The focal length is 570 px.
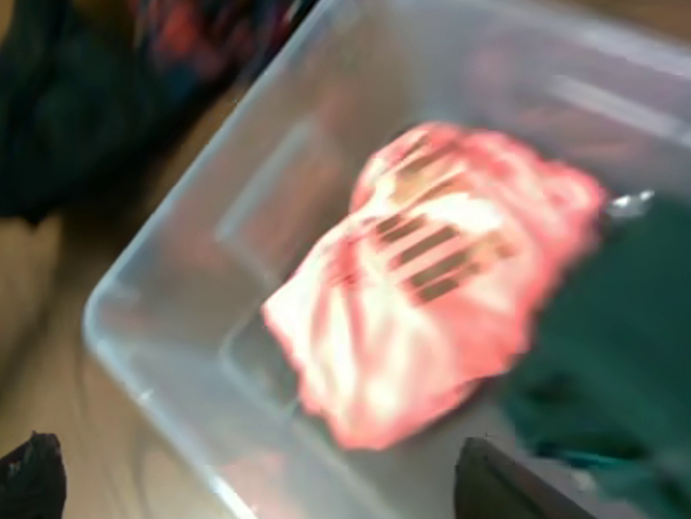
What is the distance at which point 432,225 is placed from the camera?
35.2cm

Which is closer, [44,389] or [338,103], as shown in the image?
[338,103]

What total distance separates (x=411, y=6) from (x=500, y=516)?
30.3 cm

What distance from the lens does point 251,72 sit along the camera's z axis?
479mm

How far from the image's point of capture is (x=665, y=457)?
273 mm

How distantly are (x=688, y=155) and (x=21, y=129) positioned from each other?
19.34 inches

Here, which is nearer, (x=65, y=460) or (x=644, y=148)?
(x=644, y=148)

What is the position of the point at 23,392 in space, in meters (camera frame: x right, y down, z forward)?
(-0.288, 0.120, 0.466)

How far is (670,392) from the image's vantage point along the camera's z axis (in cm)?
27.7

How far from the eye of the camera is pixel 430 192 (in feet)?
1.18

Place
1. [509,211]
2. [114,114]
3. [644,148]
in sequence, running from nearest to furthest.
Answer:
[644,148] < [509,211] < [114,114]

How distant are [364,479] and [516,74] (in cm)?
25.5

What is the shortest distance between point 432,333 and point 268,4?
0.997 feet

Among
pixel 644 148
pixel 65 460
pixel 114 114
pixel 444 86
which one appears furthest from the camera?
pixel 114 114

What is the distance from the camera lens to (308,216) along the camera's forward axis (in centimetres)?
39.5

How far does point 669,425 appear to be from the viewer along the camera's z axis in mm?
272

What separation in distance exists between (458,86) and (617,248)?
13.5 centimetres

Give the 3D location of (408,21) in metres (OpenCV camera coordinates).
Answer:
(0.035, -0.139, 0.342)

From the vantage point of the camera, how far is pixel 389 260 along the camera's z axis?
349 mm

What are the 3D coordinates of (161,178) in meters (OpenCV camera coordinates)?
(-0.168, -0.074, 0.498)

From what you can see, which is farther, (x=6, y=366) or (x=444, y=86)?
(x=6, y=366)

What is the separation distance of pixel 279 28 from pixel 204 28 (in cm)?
6.6

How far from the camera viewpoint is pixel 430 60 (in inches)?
14.26
